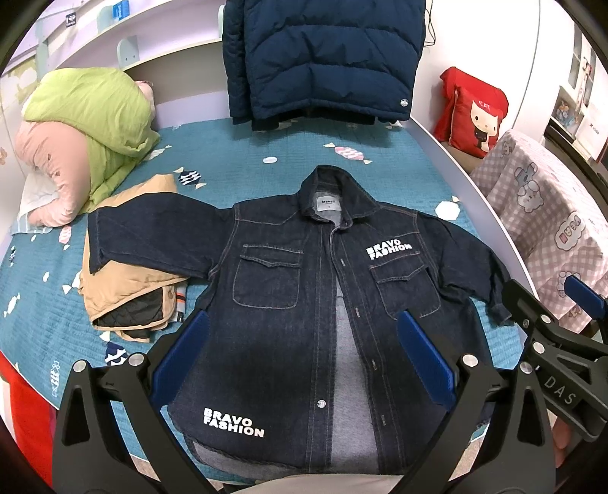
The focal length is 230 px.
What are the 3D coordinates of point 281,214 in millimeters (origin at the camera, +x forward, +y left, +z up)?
(537, 52, 74)

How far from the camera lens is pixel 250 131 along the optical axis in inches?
32.08

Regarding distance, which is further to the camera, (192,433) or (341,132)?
(341,132)

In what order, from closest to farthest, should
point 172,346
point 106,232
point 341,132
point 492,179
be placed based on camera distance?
point 172,346 < point 106,232 < point 492,179 < point 341,132

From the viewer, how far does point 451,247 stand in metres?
0.452

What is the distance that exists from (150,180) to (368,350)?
52.4 centimetres

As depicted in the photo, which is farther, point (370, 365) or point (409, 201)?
point (409, 201)

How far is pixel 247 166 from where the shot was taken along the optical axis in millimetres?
670

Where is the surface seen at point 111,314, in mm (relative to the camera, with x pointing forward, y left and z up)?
(300, 346, -122)

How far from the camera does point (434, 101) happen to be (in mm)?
887

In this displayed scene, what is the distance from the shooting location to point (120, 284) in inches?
12.17

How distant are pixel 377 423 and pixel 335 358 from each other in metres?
0.136

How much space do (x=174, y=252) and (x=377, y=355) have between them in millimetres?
385

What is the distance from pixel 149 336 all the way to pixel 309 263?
13.35 inches

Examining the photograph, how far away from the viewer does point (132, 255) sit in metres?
0.317

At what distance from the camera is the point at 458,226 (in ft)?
1.644

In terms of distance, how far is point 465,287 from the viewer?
38.8cm

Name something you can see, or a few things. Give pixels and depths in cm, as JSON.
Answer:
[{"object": "navy puffer coat", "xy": [323, 57], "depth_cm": 51.2}, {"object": "tan folded garment", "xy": [125, 281], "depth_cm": 31.2}, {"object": "dark denim jacket", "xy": [304, 300], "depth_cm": 40.8}]
